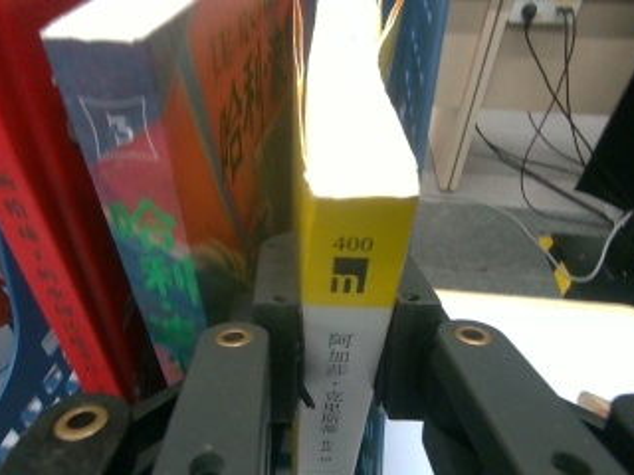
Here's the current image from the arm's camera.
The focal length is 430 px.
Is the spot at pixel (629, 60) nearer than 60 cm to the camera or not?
no
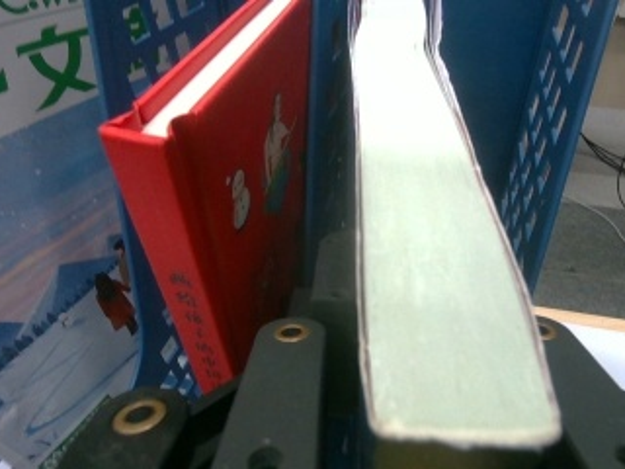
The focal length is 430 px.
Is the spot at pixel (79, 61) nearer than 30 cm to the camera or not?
yes
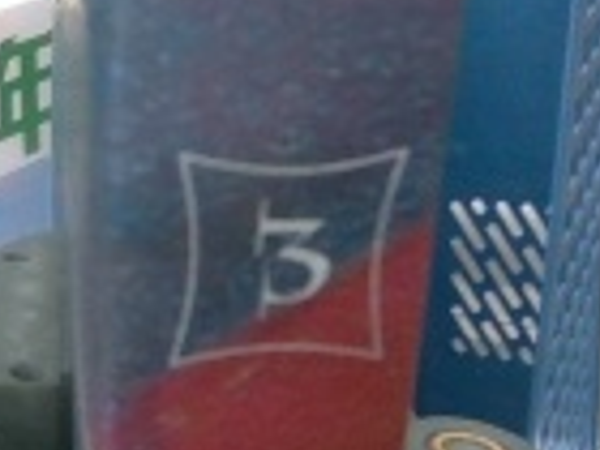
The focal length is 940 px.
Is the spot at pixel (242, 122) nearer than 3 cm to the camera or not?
no
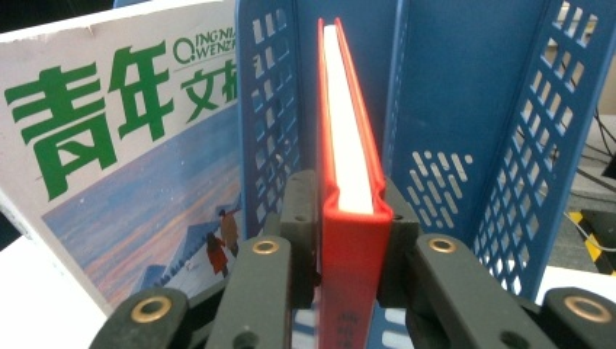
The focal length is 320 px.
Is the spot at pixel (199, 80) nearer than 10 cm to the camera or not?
no
